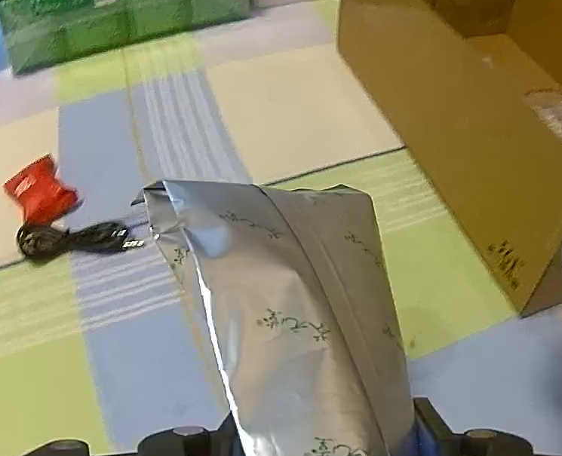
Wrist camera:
Operator: depth from camera for the point at <331, 146>
Robot: 458 mm.
Operator: 200 mm: is the silver foil bag located at <293, 312> farther than that from the camera?
Robot: No.
Operator: What's the z-distance of the red sachet located at <41, 184> from the camera?
Robot: 405 mm.
Operator: Depth difference? the point at <10, 114> vs. the point at <436, 61>.
Robot: 131 mm.
Operator: Depth of the open cardboard box located at <469, 131> from the viewer?
Robot: 351 mm.
Operator: Seen from the camera, which is farther off, the point at <367, 342> or the point at <257, 135>?
Robot: The point at <257, 135>.
Operator: Give me the depth of the point at <35, 232>.
Robot: 382 mm.
Operator: From the point at <367, 342>, how far is the silver foil bag located at <293, 312>?
Robot: 19 mm.
